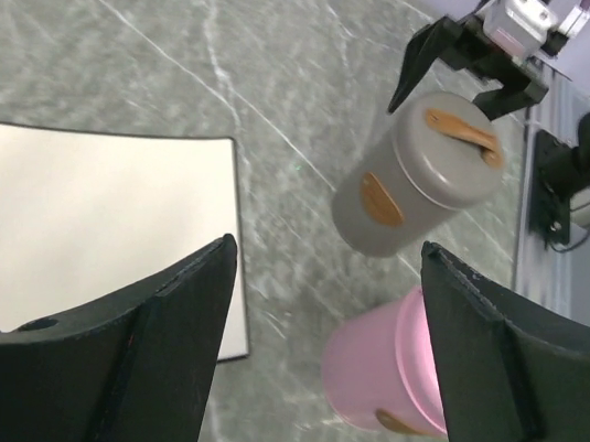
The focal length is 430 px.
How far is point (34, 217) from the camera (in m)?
0.344
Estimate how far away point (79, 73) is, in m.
0.427
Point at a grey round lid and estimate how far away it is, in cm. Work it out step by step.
Pixel: (448, 169)
Edges: (427, 94), (469, 204)
Span in pixels = sqrt((469 - 427)**2 + (204 - 94)**2) = 118 px
Real span ~ 10.0 cm
Distance = focal length * real span / span in pixels = 430 * 10.0 / 118 = 36.4 cm
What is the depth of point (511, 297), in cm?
9.5
